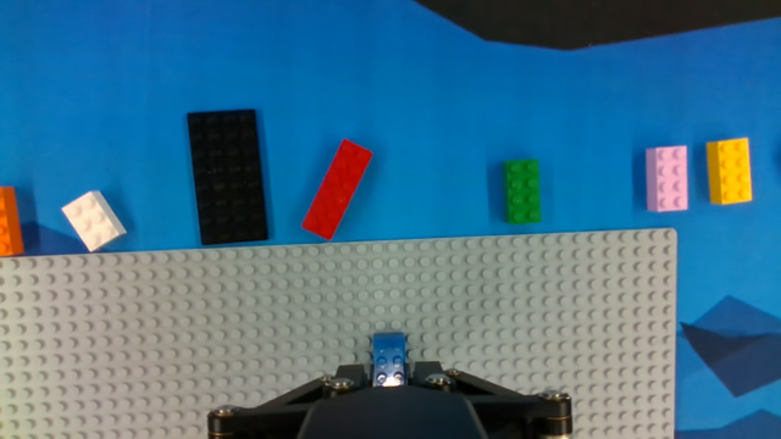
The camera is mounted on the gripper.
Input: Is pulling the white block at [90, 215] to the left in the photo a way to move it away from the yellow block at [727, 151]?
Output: yes
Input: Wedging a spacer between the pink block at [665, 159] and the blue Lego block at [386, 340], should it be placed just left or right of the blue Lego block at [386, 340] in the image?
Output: right
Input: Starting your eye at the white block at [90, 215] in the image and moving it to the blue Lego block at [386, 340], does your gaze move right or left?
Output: right
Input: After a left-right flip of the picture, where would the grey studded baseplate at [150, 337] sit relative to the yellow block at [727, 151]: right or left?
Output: right
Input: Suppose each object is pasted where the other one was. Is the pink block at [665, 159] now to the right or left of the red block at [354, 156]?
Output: left
